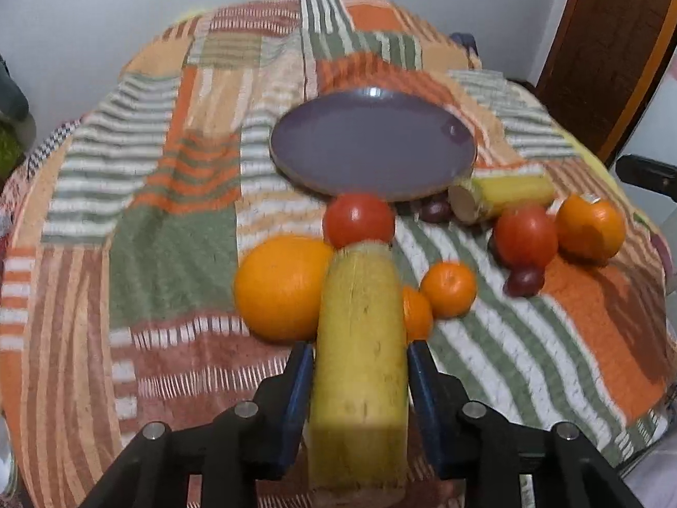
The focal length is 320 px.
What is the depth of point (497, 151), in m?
0.317
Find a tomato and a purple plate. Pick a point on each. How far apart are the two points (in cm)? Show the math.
Tomato: at (359, 220), depth ≈ 18.9 cm
Purple plate: at (372, 148), depth ≈ 27.8 cm
Offset across the image ≈ 8.3 cm
Depth offset = 27.8 − 18.9 = 8.9 cm
Straight-line distance = √(offset across the image² + depth offset²) = √(8.3² + 8.9²) = 12.2 cm
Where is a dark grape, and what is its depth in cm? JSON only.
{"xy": [524, 281], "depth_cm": 18.6}
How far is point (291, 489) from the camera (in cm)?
12.7
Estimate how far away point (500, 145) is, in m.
0.324
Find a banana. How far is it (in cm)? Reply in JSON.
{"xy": [359, 349], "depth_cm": 10.7}
